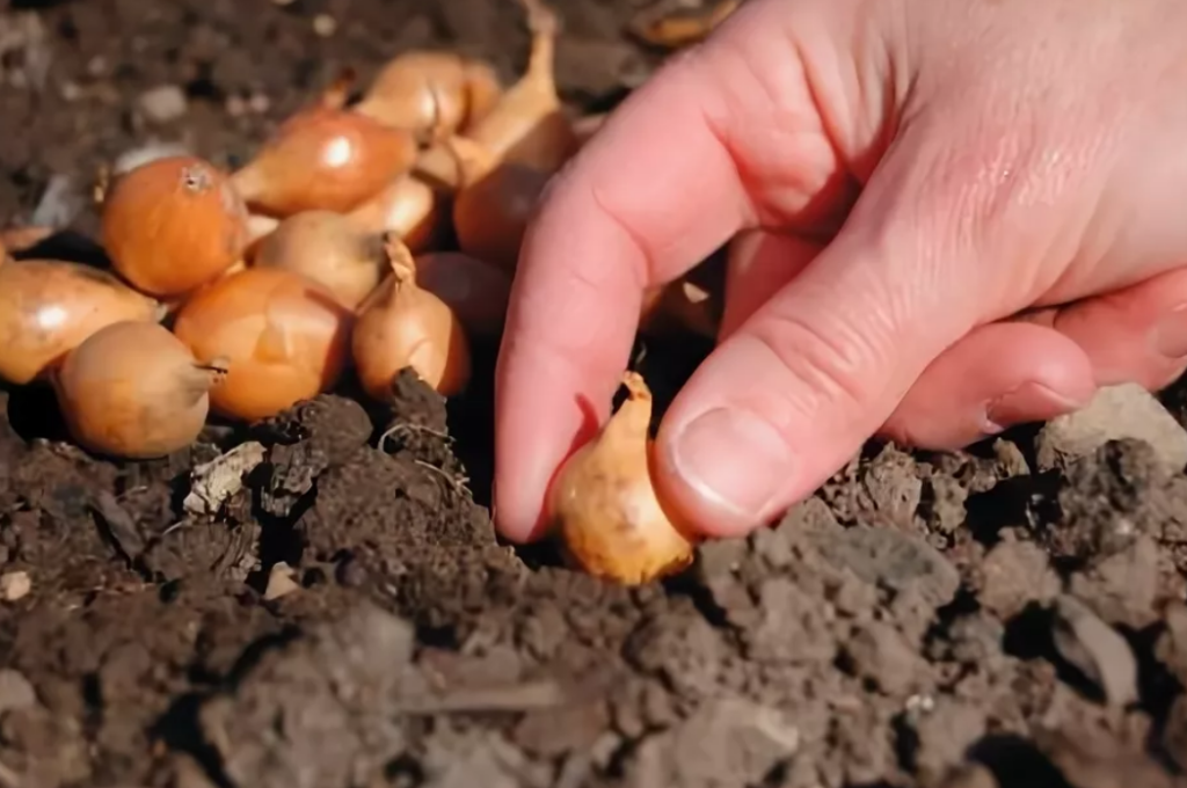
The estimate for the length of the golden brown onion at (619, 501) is 1 inch.
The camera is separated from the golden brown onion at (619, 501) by 13 inches.
